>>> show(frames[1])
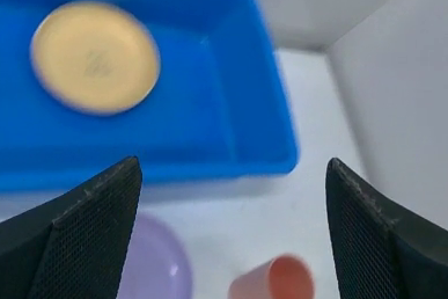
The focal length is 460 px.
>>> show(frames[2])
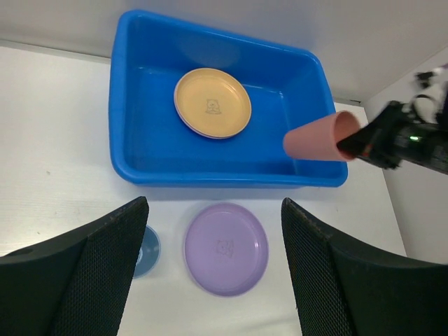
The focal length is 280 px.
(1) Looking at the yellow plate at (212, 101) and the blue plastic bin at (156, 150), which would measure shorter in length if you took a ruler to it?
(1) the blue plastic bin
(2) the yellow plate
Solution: (2)
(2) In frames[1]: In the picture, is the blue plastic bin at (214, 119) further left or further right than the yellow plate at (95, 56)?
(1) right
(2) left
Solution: (1)
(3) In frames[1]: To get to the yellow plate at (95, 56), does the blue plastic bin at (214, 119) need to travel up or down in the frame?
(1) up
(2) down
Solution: (1)
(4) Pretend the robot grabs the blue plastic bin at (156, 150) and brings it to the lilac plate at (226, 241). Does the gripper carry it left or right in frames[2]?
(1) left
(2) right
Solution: (2)
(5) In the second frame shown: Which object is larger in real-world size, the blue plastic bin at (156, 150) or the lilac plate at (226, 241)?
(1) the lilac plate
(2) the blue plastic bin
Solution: (2)
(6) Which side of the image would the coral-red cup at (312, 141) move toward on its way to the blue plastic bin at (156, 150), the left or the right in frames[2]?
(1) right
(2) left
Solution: (2)
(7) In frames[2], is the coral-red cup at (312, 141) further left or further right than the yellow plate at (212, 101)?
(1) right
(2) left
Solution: (1)
